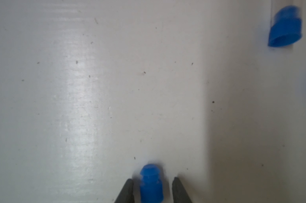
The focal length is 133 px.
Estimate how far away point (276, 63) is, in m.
0.099
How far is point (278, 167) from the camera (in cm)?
10.1
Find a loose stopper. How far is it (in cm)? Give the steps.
Pixel: (151, 186)
Opposite edges: (140, 185), (162, 183)
Size in the image = √((162 − 140)² + (185 − 183)²) = 22 px
Real size ≈ 1.5 cm
Depth = focal length × real size ÷ size in the image = 133 × 1.5 ÷ 22 = 9.1 cm
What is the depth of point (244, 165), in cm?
10.1
